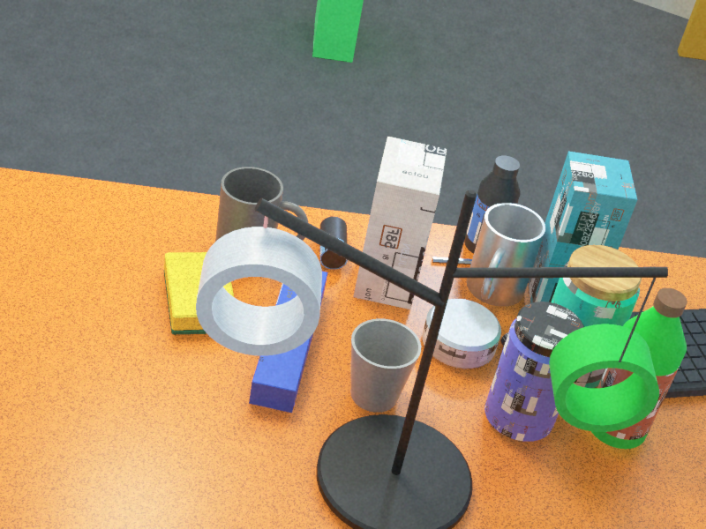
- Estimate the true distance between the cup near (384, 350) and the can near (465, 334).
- About 0.3 ft.
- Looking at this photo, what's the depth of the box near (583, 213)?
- About 4.3 ft.
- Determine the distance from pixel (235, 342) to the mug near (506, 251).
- About 1.5 ft.
